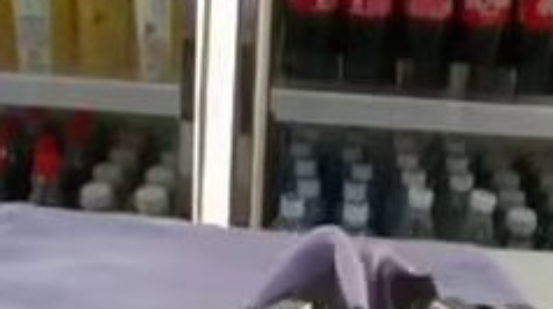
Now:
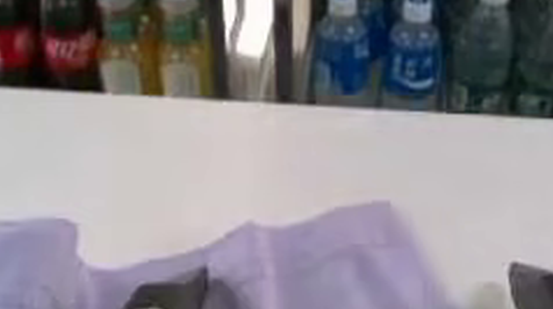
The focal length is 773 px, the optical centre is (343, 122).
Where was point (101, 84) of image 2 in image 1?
hidden
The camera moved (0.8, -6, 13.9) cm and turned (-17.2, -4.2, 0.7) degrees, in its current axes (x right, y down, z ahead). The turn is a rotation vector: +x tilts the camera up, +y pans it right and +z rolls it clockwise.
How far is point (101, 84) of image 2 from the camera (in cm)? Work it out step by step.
Same point in image 1: hidden, so can't triangulate
Depth ~ 90.3 cm
